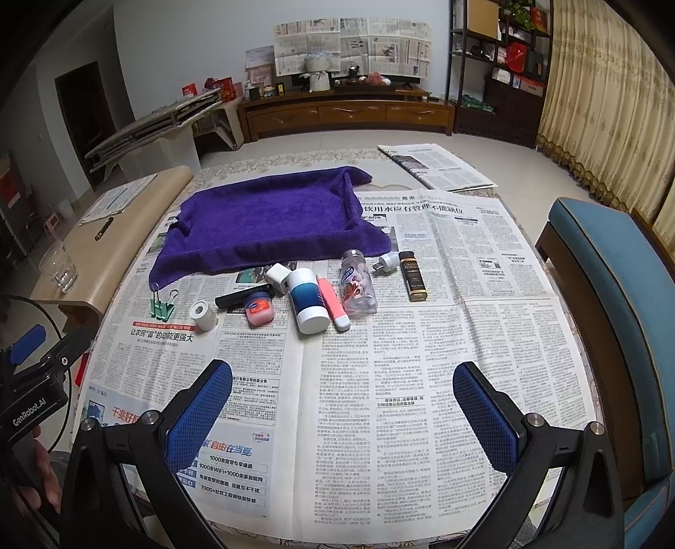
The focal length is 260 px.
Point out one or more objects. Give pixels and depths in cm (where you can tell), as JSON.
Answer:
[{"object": "blue-and-white bottle", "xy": [309, 305], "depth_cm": 28.1}, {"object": "pink jar", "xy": [258, 310], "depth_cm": 29.7}, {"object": "dark brown bottle", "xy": [413, 281], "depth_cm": 32.6}, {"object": "clear bottle", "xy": [357, 283]}, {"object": "white plug", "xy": [279, 276], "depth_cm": 31.9}, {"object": "white tape roll", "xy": [202, 314], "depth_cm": 28.5}]

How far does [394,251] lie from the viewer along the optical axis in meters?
0.376

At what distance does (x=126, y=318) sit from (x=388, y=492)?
0.444 meters

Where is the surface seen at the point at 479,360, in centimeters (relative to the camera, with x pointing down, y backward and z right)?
(8.2, -25.8, 15.6)

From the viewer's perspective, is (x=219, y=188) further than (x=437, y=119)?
No

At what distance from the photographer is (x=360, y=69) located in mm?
1574

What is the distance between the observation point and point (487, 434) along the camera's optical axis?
6.9cm

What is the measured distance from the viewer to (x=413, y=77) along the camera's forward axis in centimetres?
162.0

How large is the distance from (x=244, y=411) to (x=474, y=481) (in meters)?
0.249

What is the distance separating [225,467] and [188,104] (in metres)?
1.702

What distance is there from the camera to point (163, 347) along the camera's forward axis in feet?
0.939

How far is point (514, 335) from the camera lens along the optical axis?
27.2cm

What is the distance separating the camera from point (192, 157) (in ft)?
4.714

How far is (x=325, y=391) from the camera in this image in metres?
0.253

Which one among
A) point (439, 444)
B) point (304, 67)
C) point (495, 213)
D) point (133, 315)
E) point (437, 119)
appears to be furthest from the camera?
point (437, 119)

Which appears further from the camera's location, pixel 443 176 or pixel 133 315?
pixel 443 176

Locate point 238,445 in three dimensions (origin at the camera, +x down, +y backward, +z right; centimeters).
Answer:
(16.1, -21.5, -10.7)

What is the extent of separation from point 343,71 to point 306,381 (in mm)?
2319
